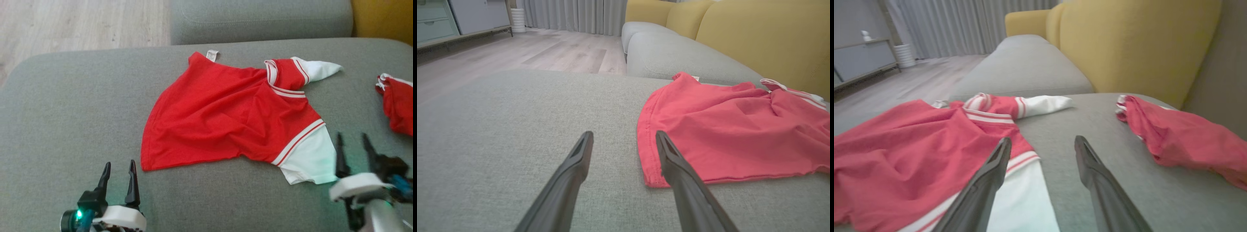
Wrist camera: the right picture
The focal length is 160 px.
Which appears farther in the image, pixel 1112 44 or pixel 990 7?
pixel 990 7

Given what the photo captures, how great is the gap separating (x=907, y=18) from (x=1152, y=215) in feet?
14.14

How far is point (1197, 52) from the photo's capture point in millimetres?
468

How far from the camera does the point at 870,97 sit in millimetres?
1553

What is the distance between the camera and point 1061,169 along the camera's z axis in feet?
0.65

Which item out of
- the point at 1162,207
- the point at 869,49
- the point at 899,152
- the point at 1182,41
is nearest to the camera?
the point at 1162,207

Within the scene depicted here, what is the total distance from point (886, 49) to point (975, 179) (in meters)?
3.19

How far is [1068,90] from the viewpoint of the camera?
0.56m

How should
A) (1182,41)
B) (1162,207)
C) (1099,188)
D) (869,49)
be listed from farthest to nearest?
1. (869,49)
2. (1182,41)
3. (1162,207)
4. (1099,188)

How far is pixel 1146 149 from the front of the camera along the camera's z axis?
22.3cm

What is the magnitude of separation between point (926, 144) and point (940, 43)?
386.2cm

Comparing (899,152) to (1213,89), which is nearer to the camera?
(899,152)

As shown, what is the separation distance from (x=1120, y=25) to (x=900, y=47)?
3.32 meters

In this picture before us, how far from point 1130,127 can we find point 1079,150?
0.497 ft

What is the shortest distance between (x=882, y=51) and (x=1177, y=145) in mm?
3180

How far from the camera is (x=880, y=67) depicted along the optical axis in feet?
6.71

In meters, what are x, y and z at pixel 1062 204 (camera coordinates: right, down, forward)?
(0.022, 0.077, 0.162)

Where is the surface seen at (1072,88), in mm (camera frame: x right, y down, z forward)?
(114, -144, 567)

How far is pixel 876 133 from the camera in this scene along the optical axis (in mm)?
230

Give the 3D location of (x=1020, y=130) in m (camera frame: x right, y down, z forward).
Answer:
(-0.033, 0.003, 0.264)

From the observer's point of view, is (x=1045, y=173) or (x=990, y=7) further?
(x=990, y=7)

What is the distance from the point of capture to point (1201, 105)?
53.1 centimetres

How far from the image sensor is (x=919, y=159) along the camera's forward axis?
0.629ft
